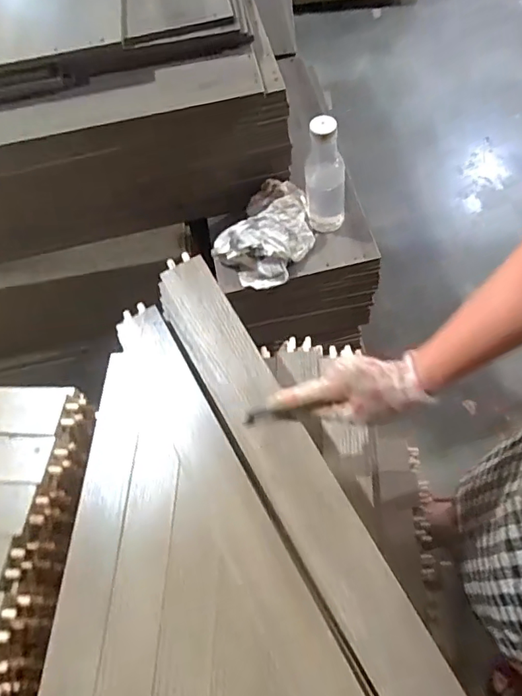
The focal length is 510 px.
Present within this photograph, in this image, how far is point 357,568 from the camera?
46.7 centimetres

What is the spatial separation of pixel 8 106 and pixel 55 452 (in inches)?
19.11

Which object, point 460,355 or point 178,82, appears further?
point 178,82

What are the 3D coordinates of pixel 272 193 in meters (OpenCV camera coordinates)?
(0.019, -0.252, 0.808)

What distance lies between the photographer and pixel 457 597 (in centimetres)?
106.2

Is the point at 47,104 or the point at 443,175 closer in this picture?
the point at 47,104

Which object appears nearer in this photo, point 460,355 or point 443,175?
point 460,355

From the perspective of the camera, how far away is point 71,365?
1.147m

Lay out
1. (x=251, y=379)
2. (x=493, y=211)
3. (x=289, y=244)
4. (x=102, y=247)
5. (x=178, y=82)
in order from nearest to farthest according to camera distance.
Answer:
(x=251, y=379) → (x=178, y=82) → (x=289, y=244) → (x=102, y=247) → (x=493, y=211)

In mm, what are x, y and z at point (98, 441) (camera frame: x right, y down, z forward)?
(-205, 115, 691)

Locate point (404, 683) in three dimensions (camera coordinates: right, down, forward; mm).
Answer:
(114, 259, 423)

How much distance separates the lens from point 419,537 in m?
0.825

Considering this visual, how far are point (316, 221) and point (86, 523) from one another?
0.545 m

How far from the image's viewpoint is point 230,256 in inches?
32.19

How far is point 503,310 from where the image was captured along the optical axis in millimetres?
438

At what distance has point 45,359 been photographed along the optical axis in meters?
1.124

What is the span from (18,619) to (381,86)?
1.870 metres

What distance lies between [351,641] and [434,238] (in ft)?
4.090

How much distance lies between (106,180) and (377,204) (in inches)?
40.01

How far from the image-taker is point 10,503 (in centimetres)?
63.7

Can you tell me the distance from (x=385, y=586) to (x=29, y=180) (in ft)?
2.317

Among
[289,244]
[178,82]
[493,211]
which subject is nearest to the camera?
[178,82]

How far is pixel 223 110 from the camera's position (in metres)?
0.703
